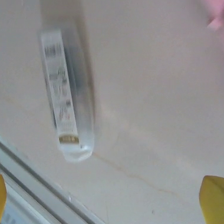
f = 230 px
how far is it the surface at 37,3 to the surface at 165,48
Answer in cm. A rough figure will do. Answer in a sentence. They're about 14 centimetres apart.
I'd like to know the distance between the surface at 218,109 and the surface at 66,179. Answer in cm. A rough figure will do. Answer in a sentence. It's about 18 centimetres.
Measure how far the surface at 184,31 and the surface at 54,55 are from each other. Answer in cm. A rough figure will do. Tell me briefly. approx 12 centimetres
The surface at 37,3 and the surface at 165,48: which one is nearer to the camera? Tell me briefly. Should be the surface at 165,48.
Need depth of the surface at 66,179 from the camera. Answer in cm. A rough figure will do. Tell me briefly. Roughly 27 centimetres.
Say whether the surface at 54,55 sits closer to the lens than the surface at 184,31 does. Nope
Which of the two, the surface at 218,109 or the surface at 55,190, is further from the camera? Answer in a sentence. The surface at 55,190 lies farther out.
